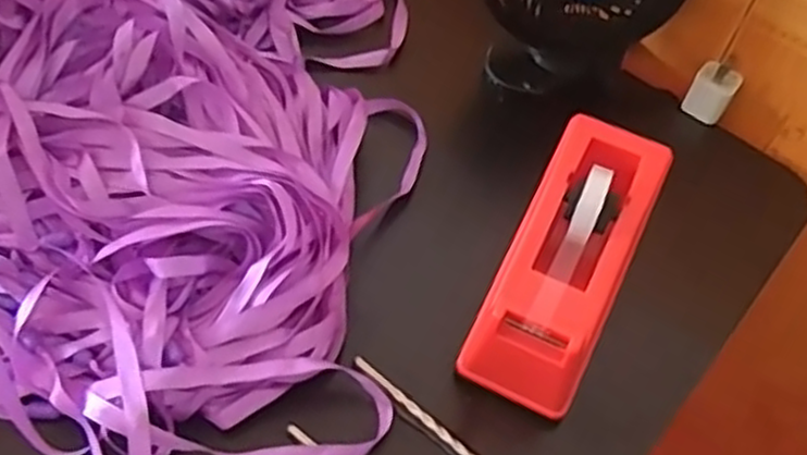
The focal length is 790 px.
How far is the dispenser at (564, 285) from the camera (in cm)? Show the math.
Endpoints: (629, 131), (506, 399)
Physical span ≈ 15.5 cm
Span in pixels = sqrt((629 - 506)^2 + (399 - 131)^2) = 295 px
Distance from the camera = focal length * physical span / span in pixels = 790 * 15.5 / 295 = 41.5 cm
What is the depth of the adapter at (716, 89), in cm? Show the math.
Endpoints: (727, 65), (695, 119)
Physical span ≈ 4.2 cm
Span in pixels = sqrt((727 - 695)^2 + (119 - 65)^2) = 63 px
Distance from the camera = focal length * physical span / span in pixels = 790 * 4.2 / 63 = 52.7 cm
